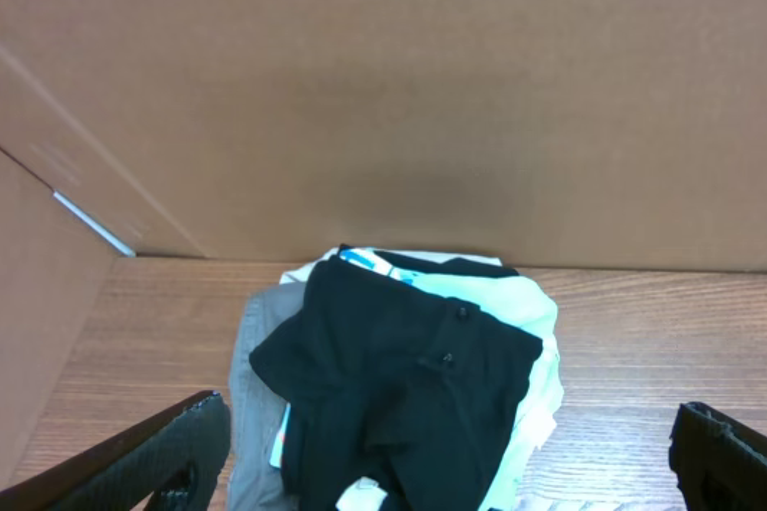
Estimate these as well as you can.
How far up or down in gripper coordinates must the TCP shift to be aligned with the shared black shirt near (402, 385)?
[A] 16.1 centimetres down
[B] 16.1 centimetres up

A

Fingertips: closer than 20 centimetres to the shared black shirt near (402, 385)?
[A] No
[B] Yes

A

